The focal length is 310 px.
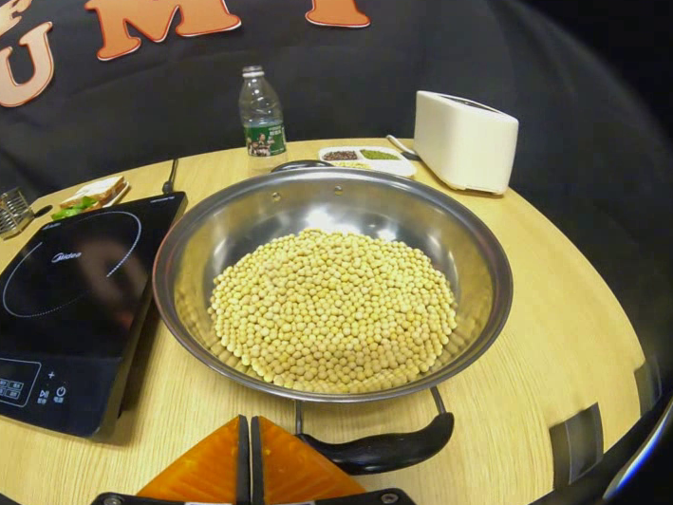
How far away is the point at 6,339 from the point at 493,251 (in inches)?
15.80

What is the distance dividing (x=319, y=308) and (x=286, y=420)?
0.09 meters

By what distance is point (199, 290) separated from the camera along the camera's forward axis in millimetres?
210

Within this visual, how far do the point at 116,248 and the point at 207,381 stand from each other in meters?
0.18

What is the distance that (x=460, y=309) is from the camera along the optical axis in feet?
0.70

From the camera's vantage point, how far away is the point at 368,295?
0.23m

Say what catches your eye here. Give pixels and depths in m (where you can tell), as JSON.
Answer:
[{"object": "sectioned dish", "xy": [363, 158], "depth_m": 0.531}, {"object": "boxy white toaster", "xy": [465, 140], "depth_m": 0.384}, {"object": "clear plastic bottle", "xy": [260, 121]}, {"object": "pot", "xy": [331, 282], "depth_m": 0.242}, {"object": "pale wood-grain table", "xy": [548, 320]}]

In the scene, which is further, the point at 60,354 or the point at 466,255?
the point at 466,255

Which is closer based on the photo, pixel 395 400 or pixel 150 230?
pixel 395 400

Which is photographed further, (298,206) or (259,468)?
(298,206)

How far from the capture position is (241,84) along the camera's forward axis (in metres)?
0.59

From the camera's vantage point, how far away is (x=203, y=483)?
6.4 centimetres

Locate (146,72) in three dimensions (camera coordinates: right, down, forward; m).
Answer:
(-0.381, -0.507, 0.492)

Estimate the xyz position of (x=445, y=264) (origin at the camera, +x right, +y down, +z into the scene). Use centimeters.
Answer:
(9.6, 0.9, 25.4)

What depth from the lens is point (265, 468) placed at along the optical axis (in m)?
0.08

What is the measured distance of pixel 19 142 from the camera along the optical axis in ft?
1.48

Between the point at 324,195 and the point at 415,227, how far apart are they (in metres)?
0.09

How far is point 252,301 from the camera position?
0.721 ft
